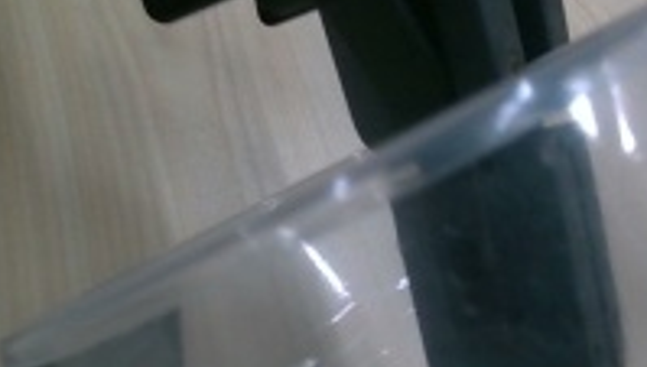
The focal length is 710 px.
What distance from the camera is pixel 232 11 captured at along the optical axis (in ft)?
0.792

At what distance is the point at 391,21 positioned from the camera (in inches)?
2.83

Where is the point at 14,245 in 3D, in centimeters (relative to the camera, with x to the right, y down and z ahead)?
(-7.5, 1.6, 17.9)

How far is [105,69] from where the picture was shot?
0.219m

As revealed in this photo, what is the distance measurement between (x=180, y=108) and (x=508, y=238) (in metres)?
0.150

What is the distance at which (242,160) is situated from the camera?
0.665ft

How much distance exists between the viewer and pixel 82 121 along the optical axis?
0.205 meters

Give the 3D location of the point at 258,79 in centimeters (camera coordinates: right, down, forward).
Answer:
(-1.9, -3.1, 22.3)

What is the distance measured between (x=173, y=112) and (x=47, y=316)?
70 millimetres

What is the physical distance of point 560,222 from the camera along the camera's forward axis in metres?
0.076

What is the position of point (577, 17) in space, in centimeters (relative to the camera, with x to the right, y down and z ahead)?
(9.4, -6.1, 26.1)

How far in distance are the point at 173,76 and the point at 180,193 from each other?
0.044 metres

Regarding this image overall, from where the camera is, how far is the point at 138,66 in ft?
0.725

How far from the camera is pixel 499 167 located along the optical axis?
3.02 inches

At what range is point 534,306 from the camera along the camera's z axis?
8.0cm
